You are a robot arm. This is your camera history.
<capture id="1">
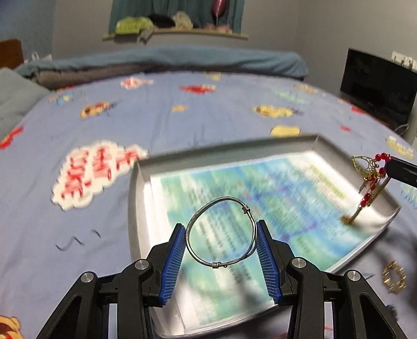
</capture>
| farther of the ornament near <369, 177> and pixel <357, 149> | pixel <357, 149> |
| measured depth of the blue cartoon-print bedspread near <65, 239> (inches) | 6 |
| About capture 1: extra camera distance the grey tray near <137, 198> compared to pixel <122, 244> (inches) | 1 |
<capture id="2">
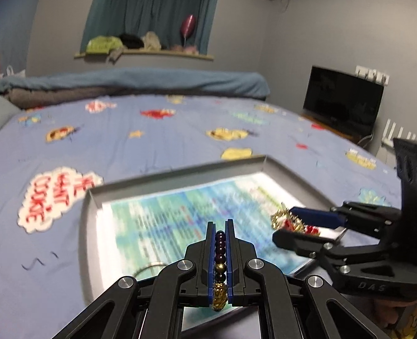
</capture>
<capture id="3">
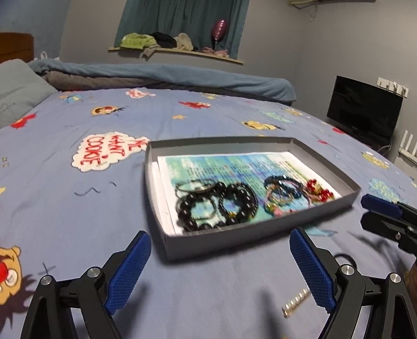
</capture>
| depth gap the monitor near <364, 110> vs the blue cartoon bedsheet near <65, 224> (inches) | 38 |
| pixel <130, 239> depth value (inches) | 6 |
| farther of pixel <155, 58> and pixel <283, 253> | pixel <155, 58> |
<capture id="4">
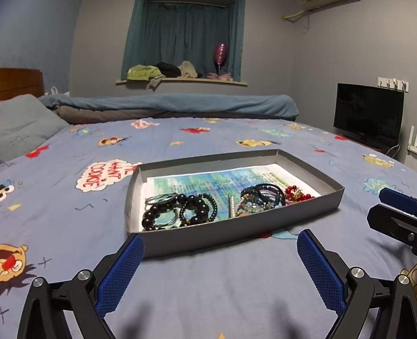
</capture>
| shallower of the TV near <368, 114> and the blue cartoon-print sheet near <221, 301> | blue cartoon-print sheet |
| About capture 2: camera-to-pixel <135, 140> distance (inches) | 17 |
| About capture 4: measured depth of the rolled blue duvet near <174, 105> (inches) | 44 |
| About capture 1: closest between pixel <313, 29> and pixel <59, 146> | pixel <59, 146> |
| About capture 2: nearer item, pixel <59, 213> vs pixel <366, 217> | pixel <366, 217> |
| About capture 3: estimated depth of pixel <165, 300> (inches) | 5 |
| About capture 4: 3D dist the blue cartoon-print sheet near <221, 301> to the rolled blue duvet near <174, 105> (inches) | 44 |
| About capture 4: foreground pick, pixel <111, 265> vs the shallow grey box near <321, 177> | pixel <111, 265> |
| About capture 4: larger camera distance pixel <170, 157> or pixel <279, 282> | pixel <170, 157> |
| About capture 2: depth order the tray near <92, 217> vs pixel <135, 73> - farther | pixel <135, 73> |
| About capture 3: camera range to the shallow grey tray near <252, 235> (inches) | 7 |
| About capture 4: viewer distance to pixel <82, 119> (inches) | 37 |
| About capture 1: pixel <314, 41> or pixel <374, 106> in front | pixel <374, 106> |
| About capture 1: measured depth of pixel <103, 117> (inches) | 16 |
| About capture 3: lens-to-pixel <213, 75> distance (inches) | 43 |
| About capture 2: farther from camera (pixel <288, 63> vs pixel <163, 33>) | pixel <163, 33> |
